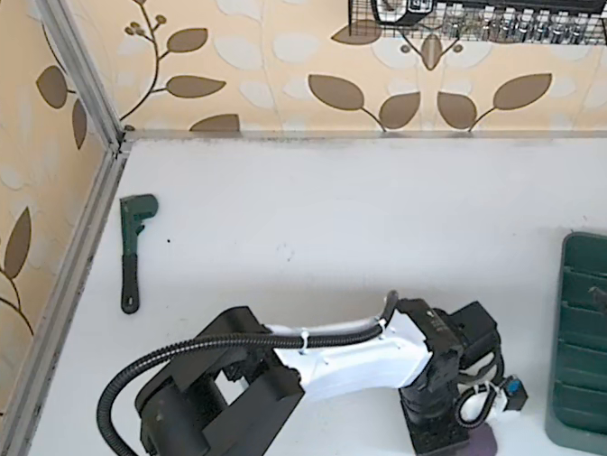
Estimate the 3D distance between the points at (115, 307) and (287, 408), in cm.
62.4
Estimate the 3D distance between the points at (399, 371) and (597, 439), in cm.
32.2
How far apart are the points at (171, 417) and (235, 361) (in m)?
0.061
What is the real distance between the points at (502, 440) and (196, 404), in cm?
49.1
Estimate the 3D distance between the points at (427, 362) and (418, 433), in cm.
17.9
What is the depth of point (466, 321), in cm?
73.9
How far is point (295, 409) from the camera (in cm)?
49.4
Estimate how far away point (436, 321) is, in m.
0.678
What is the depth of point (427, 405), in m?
0.739
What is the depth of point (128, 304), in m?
1.003
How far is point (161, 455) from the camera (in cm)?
49.9
